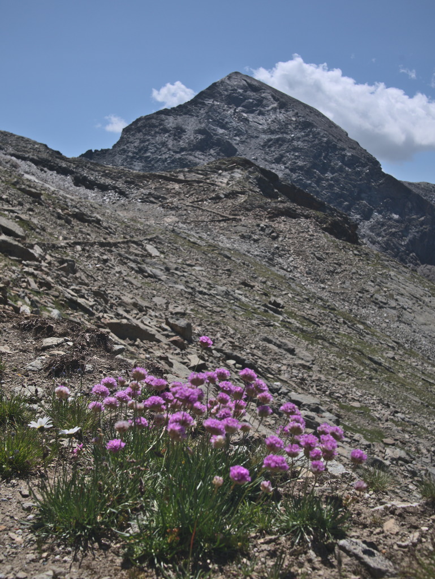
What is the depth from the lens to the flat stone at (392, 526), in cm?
374.6
